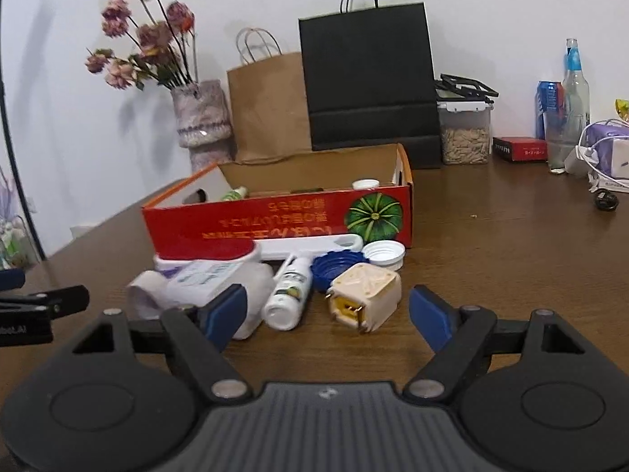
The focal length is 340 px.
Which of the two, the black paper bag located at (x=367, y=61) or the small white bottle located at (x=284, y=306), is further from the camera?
I think the black paper bag.
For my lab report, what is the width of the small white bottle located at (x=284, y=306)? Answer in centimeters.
Maybe 2.6 centimeters.
